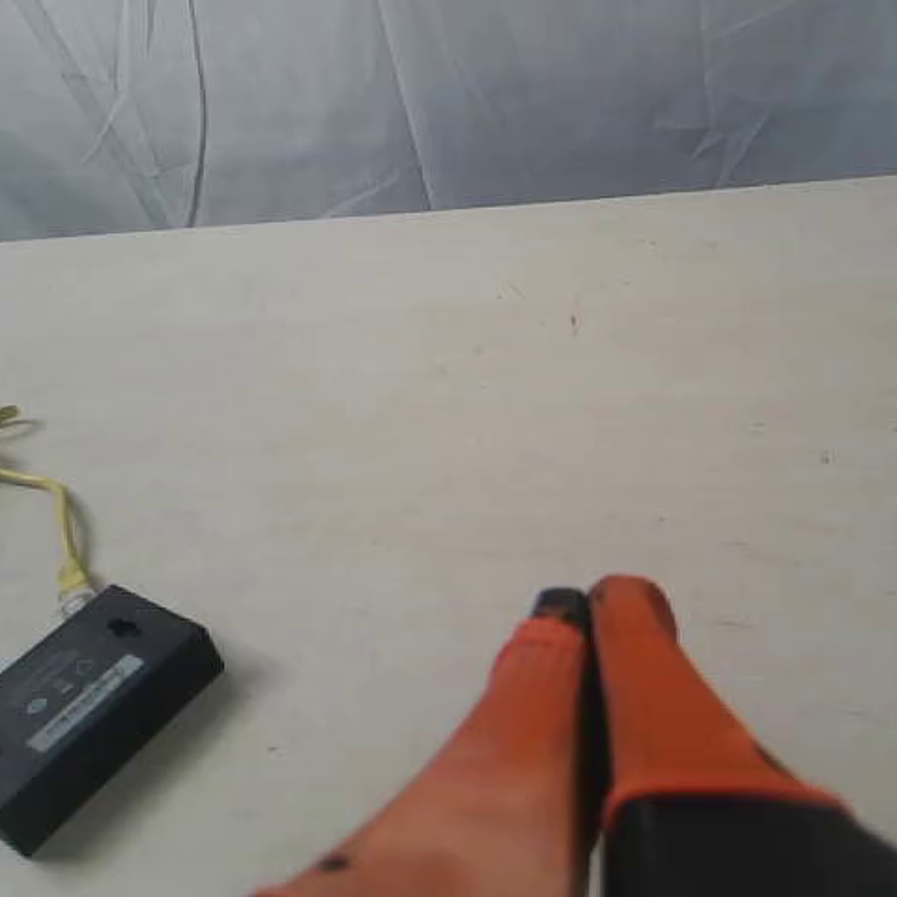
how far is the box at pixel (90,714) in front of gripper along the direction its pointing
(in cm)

16.0 centimetres.

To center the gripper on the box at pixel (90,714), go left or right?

Left.

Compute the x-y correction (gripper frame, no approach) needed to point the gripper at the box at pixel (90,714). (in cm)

Left by 16.7 centimetres / down by 13.3 centimetres.

